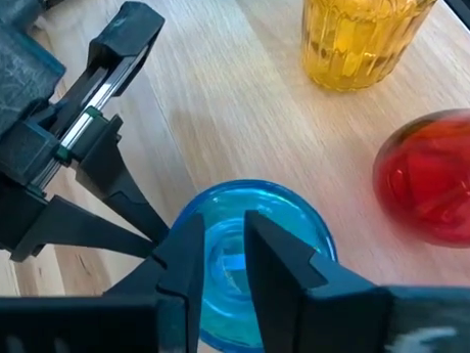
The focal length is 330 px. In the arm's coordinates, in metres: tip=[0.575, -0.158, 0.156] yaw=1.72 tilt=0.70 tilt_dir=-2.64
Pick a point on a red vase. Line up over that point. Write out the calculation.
Red vase: at (442, 174)
Going straight down, the gripper lands at: (257, 244)
Gap right in the picture ≈ 0.087 m
Gap up in the picture ≈ 0.024 m
Picture right, in the arm's axes = (cos(yaw), sin(yaw)) = (cos(1.72), sin(1.72)) = (-0.149, 0.989)
Picture up, in the arm's axes = (-sin(yaw), cos(yaw)) = (-0.989, -0.149)
Move = gap right × picture right + gap up × picture up = 0.087 × (-0.149, 0.989) + 0.024 × (-0.989, -0.149) = (-0.037, 0.082) m
Goal = tip + move = (0.575, -0.158) + (-0.037, 0.082) = (0.538, -0.076) m
Length of the move = √((-0.037)² + 0.082²) = 0.090 m
Already lined up (within 0.02 m)? 0.090 ≥ 0.02, so no
